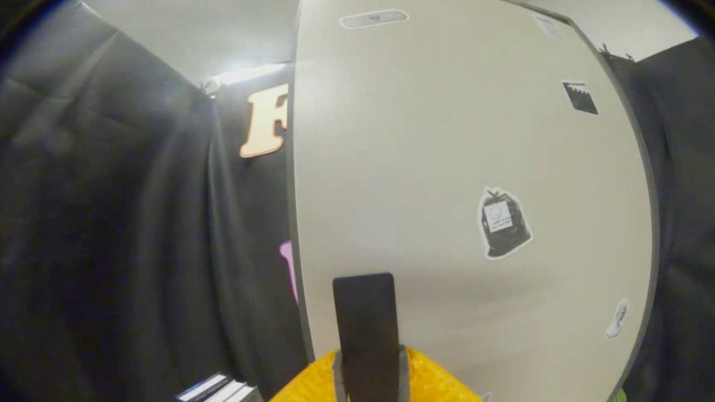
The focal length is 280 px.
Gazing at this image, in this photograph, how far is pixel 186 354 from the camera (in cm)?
63.5

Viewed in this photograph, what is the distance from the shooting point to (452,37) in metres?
0.210

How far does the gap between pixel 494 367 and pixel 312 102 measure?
266 mm

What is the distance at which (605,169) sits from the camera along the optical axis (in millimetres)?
185

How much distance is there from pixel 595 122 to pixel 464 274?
0.219m

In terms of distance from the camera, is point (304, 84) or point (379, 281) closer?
point (379, 281)

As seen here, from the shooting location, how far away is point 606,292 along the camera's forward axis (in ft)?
0.555

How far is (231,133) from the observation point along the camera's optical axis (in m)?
0.966

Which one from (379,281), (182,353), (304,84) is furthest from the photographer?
(182,353)

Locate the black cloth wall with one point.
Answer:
[104, 218]

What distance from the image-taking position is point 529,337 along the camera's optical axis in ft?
0.536

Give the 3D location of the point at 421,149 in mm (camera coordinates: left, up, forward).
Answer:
(-44, 42, 190)

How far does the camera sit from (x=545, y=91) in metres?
0.200

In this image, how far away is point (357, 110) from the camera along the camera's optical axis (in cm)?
19.3

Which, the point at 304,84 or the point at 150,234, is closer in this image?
the point at 304,84

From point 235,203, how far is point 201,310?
42.5 cm

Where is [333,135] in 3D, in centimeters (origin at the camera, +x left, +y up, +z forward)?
(1.7, 5.2, 18.9)

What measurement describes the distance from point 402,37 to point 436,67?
48 millimetres
